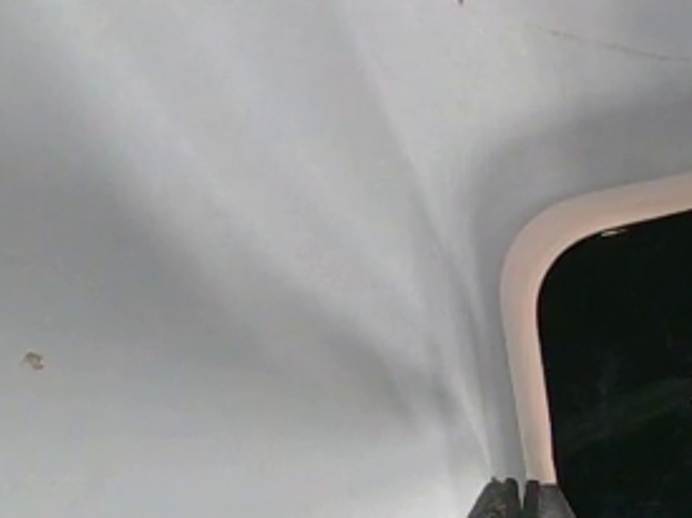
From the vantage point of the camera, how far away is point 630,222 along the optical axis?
142mm

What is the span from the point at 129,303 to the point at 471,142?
5.2 cm

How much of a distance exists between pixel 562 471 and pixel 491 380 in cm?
1.8

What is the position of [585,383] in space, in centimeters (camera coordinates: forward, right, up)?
(14.6, 3.6, -1.9)

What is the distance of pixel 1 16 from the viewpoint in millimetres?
129

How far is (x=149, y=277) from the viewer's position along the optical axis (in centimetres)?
14.1

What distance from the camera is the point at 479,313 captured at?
0.493ft

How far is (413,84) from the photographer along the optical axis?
13.9 cm

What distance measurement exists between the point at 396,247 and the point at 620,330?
3.6 centimetres

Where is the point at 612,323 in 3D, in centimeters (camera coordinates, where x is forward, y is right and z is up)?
(14.4, 4.0, -0.9)

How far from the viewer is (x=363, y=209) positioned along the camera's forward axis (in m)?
0.143

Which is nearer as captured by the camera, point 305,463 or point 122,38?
point 122,38

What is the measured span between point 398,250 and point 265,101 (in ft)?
0.090

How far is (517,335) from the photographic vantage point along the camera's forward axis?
0.146 m

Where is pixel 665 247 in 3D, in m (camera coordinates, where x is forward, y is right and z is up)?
(0.143, 0.048, 0.002)

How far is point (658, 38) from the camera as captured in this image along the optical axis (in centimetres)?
14.3

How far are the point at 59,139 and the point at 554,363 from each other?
0.073 m

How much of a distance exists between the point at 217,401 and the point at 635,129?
74 mm

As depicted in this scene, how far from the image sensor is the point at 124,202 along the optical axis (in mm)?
137
